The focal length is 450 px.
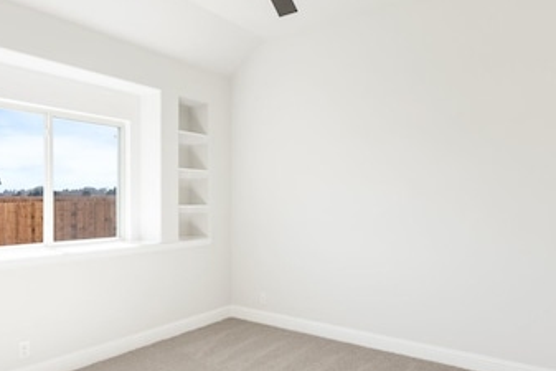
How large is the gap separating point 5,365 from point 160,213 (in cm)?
182

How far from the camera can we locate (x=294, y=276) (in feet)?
15.2

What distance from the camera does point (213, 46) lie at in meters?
4.64

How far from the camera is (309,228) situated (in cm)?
456

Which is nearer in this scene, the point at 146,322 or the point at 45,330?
the point at 45,330

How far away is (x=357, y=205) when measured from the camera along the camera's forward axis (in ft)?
13.9

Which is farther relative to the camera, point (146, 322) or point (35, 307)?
point (146, 322)

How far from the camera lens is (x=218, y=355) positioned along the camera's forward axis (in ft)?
12.8

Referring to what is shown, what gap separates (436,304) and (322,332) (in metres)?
1.18

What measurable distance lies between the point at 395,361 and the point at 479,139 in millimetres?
1939

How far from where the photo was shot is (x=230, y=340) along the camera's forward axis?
4.29 meters

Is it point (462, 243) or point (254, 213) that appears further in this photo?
point (254, 213)

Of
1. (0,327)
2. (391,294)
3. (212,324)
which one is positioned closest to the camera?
(0,327)

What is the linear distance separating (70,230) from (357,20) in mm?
3314

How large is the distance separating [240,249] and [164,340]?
1304 mm

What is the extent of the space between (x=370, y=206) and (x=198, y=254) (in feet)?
6.23

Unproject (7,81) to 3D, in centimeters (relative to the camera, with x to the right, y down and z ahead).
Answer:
(-218, -83, 362)

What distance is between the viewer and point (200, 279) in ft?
15.8

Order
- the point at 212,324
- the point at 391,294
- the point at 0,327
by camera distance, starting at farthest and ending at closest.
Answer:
the point at 212,324, the point at 391,294, the point at 0,327

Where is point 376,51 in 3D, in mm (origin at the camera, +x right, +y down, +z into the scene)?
(882, -1193, 4143)

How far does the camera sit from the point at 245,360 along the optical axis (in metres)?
3.79

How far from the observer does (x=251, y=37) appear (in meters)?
4.77

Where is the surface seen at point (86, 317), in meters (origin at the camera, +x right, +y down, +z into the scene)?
(-1.60, 1.11, 3.70)
